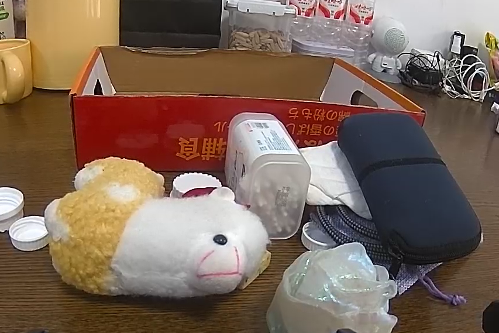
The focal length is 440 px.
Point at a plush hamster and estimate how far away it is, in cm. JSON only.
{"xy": [121, 237], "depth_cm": 22.0}
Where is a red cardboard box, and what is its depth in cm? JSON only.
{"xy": [163, 110], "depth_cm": 34.8}
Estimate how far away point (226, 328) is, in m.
0.234
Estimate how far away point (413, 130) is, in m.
0.301
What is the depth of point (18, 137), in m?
0.448
